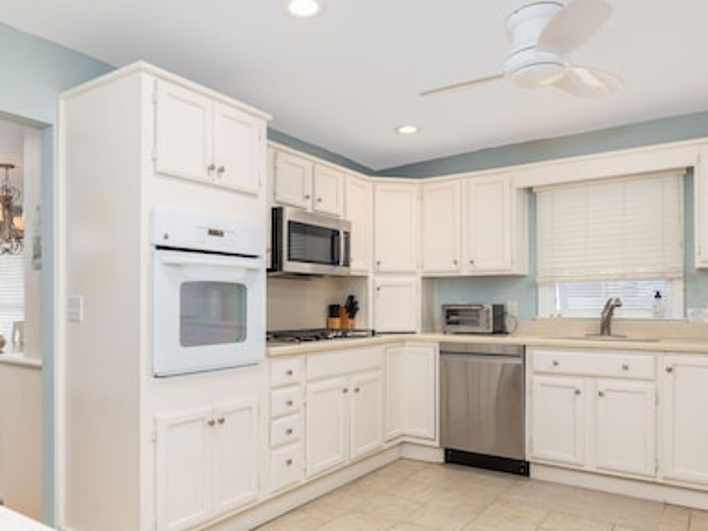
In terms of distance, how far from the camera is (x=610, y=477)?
343 cm

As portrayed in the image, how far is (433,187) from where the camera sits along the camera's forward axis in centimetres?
454

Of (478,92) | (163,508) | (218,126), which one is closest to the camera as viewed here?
(163,508)

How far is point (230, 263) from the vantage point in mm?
2688

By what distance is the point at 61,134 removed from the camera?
2.71 meters

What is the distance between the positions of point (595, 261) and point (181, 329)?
3.06m

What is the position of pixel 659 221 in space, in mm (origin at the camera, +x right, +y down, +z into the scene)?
(2100, -289, 3908)

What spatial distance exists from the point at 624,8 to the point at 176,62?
2.16 m

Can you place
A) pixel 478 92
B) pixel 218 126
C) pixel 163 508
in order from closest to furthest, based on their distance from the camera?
pixel 163 508, pixel 218 126, pixel 478 92

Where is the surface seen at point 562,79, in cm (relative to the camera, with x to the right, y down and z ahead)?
(90, -80, 250)

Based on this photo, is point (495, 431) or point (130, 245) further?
point (495, 431)

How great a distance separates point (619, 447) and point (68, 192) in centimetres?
344

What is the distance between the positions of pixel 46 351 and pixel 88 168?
0.92m

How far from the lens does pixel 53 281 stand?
8.70ft

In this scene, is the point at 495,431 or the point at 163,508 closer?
the point at 163,508

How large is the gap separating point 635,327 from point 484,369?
3.62 feet

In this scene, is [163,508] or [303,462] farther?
[303,462]

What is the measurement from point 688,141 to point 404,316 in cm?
225

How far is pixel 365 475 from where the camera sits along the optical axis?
12.3 ft

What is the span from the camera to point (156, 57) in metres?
2.89

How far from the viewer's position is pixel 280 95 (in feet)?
11.2

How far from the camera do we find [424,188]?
4.58 m

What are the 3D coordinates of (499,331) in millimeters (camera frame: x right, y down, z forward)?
(1128, 526, 4327)
